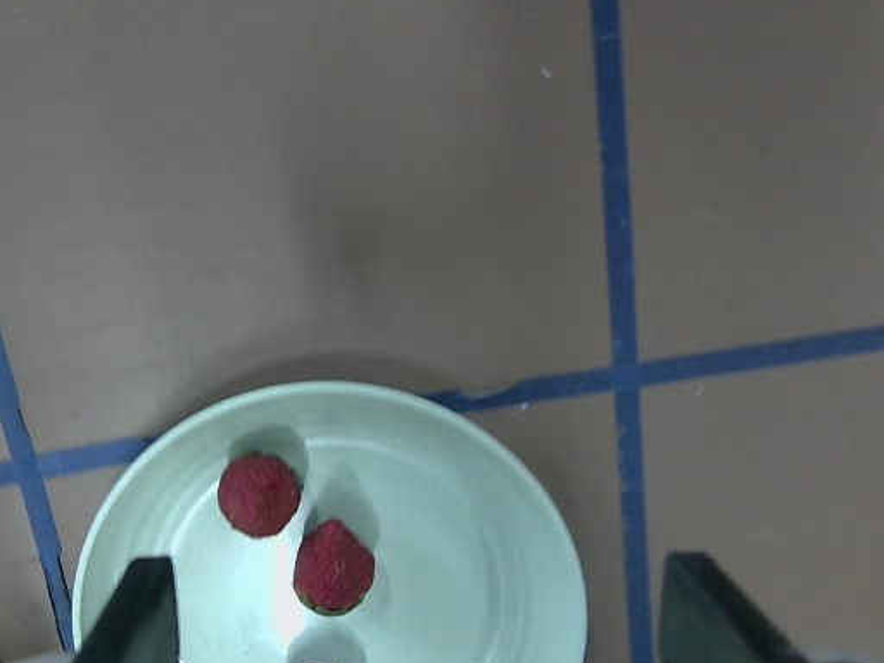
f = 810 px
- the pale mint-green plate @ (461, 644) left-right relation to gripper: Right
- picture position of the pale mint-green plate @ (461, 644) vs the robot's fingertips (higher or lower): Lower
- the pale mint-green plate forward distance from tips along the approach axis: 15.3 cm
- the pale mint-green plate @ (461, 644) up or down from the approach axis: Down
